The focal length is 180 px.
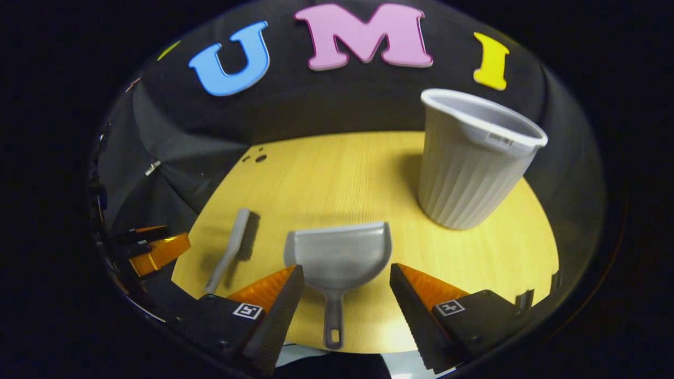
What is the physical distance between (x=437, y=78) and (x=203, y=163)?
969 mm

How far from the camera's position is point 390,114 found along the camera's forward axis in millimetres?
443

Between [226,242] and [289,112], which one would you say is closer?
[226,242]

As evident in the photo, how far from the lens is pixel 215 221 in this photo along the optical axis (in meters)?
0.329

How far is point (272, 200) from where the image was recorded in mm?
332

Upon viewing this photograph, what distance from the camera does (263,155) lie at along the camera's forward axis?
0.486m

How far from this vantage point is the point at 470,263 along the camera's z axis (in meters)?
0.175

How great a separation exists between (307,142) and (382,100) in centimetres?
25.2

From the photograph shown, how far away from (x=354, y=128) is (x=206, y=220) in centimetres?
52.0

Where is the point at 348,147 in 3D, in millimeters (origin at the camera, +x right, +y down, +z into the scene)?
(28, -121, 426)

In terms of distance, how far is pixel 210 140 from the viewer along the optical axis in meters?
0.561

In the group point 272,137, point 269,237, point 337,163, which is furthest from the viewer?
point 272,137

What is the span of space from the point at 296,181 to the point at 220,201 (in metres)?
0.228

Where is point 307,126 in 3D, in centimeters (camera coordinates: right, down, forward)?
(-9.4, -22.9, 51.6)

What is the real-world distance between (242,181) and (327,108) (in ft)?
1.078

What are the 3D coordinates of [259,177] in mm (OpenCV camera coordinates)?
(-196, -36, 404)

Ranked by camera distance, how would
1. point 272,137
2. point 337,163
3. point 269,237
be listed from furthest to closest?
point 272,137 → point 337,163 → point 269,237

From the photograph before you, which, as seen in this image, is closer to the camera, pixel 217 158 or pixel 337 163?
pixel 337 163

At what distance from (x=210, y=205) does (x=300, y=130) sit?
385mm

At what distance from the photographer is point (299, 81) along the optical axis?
36.8 cm

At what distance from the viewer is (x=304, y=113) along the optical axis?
0.470 meters

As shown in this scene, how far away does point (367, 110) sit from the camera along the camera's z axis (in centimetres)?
44.5

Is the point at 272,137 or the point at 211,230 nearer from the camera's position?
the point at 211,230
